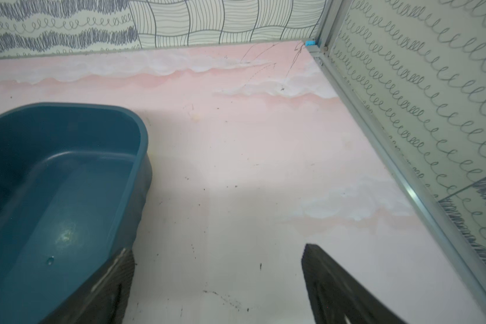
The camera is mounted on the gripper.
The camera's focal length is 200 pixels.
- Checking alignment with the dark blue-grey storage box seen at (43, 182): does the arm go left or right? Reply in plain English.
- It's left for the dark blue-grey storage box.
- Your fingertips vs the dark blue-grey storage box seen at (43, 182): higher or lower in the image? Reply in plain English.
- In the image, the fingertips appear lower than the dark blue-grey storage box seen at (43, 182).
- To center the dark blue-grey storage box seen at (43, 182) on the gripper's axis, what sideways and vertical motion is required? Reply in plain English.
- Go 20.0 cm to the left and 5.0 cm down.
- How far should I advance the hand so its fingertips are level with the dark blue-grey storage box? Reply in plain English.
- 12.1 cm in the pointing direction.
